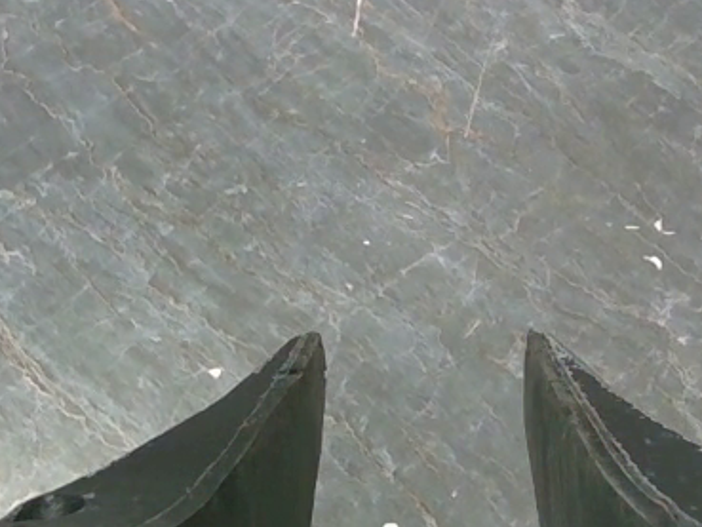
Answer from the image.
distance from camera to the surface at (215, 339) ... 36.2 cm
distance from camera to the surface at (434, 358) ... 37.3 cm
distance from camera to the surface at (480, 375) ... 37.3 cm
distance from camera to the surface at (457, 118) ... 45.0 cm
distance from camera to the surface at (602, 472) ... 8.2 cm
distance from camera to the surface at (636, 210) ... 43.8 cm
